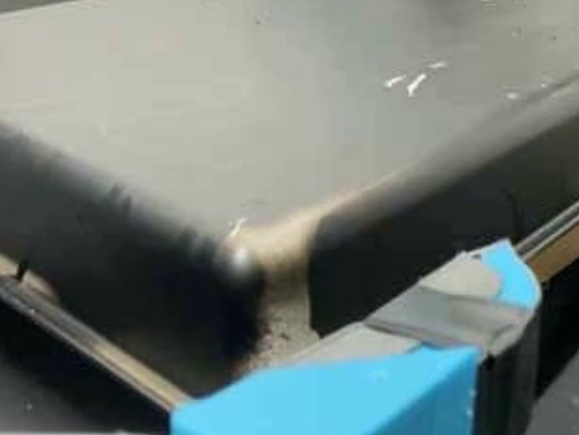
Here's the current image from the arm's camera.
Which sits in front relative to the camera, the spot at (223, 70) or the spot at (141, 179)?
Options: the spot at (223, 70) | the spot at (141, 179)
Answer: the spot at (141, 179)
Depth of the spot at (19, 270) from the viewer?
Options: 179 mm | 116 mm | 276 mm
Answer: 276 mm
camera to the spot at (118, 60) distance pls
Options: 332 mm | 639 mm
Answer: 332 mm
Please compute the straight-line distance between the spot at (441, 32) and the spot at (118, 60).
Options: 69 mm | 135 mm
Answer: 135 mm
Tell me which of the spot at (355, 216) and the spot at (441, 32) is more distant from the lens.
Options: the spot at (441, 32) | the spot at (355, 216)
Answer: the spot at (441, 32)
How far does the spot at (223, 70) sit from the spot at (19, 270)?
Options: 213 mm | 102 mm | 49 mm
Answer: 102 mm
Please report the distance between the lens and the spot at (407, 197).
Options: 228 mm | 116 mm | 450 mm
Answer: 228 mm
